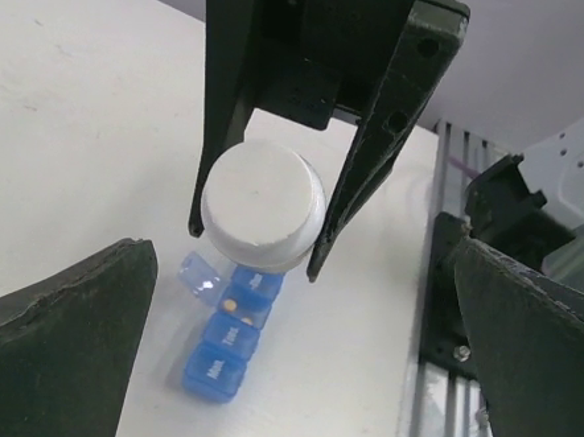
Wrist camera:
**How much distance separates the camera from the point at (275, 104) in mm?**
263

**Estimate how far from the lens the tan pill @ (230, 304) is. In mm, please.**
419

**How far is the point at (131, 127) from where the picture was taken in mm?**
521

**Depth estimate for the point at (175, 56), please. In mm, please.**
625

